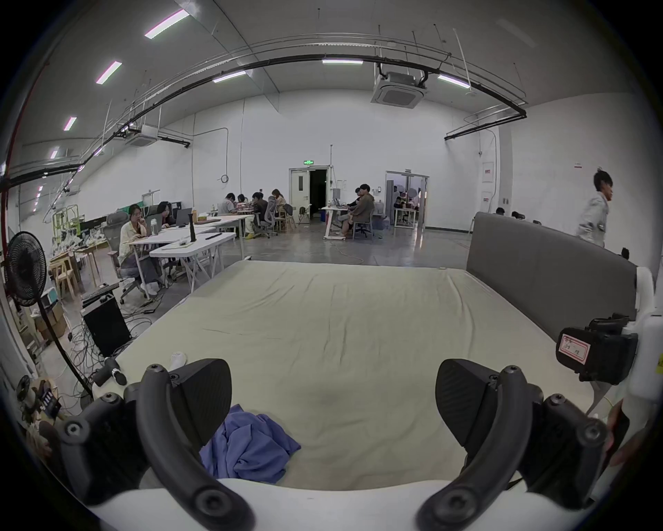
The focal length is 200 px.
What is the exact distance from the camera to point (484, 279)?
1.168 metres

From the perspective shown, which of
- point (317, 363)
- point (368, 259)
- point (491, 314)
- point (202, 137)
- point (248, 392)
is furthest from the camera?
point (202, 137)

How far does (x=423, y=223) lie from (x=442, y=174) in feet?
6.968

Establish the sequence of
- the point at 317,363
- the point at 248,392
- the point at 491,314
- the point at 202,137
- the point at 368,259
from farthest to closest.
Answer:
the point at 202,137 > the point at 368,259 > the point at 491,314 > the point at 317,363 > the point at 248,392

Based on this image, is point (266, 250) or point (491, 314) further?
point (266, 250)

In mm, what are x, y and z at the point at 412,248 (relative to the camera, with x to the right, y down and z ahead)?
(1880, -421, 4332)

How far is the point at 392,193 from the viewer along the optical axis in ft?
21.904

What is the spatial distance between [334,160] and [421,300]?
6681 millimetres

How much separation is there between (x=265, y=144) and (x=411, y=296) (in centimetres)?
756.3

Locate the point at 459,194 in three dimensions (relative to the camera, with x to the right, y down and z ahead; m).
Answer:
(5.025, -2.843, 6.396)

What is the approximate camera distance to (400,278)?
1285 mm

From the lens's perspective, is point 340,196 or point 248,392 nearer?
point 248,392

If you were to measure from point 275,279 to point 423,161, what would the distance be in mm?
7367

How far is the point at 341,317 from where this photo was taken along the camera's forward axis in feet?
2.801

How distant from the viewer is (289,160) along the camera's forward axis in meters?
6.401

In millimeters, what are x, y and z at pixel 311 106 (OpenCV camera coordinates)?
(-751, -5847, 5637)

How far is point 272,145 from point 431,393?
25.967 ft

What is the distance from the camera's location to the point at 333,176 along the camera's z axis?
6569 millimetres

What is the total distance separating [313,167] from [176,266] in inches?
221.10

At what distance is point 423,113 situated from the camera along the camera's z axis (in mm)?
5447

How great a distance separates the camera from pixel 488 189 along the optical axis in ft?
18.470

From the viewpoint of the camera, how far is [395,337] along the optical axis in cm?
71.9
